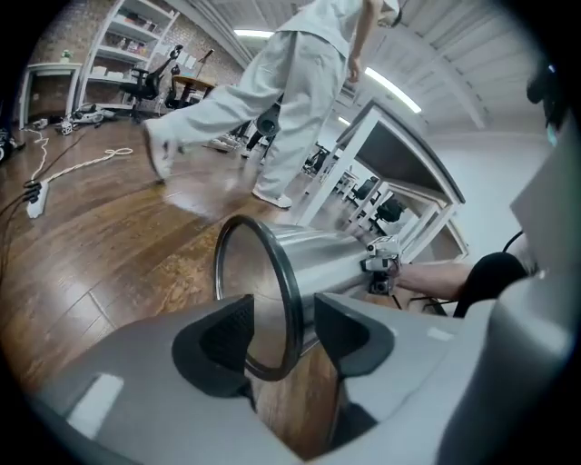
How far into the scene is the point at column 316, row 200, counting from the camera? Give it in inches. 25.6
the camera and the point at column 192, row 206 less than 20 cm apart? No.
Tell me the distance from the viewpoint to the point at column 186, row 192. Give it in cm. 48.5
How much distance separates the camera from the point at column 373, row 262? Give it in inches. 9.6
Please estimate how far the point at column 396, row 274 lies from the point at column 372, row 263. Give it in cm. 11.1
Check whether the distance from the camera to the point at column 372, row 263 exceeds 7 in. Yes.
